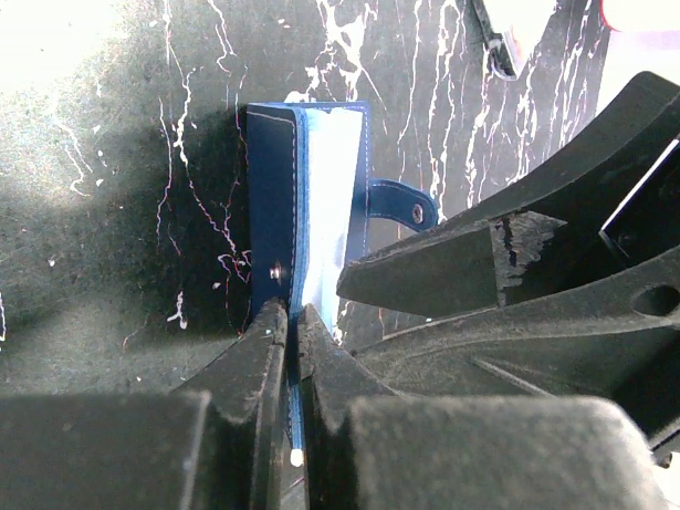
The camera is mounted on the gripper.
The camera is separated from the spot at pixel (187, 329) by 19 centimeters.
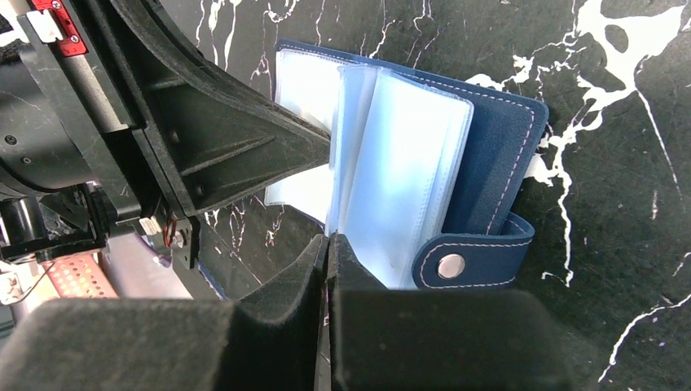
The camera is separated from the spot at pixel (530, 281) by 15 centimeters.
